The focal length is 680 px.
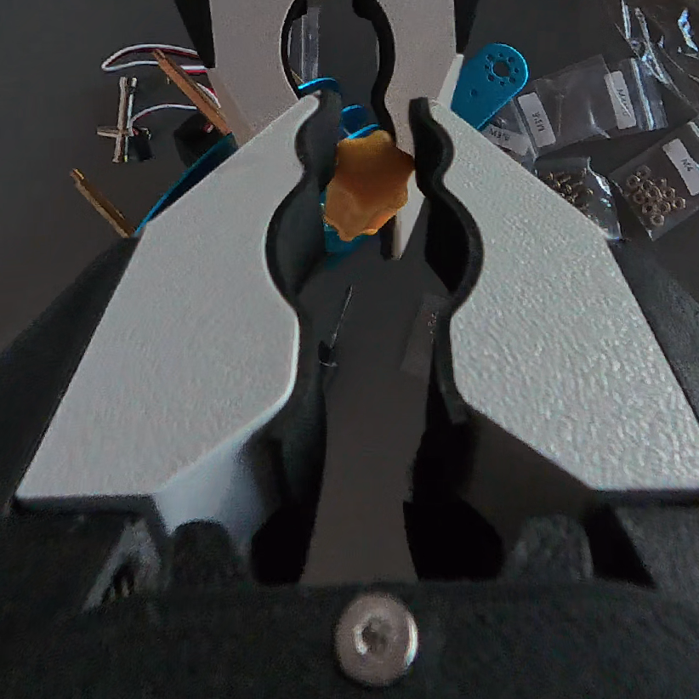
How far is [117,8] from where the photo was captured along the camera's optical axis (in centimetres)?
34.5

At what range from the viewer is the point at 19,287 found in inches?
14.86

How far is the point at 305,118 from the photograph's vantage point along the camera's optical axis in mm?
116

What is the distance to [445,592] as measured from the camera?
0.198 ft

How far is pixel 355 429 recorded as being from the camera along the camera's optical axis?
37.5 cm

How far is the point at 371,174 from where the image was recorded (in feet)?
0.419

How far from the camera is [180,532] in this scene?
0.068m

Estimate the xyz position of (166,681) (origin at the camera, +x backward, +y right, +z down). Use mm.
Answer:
(-57, -12, 21)

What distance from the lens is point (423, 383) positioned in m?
0.368

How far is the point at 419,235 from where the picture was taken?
351 mm

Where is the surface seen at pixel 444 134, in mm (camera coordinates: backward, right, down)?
(-112, 17, -38)
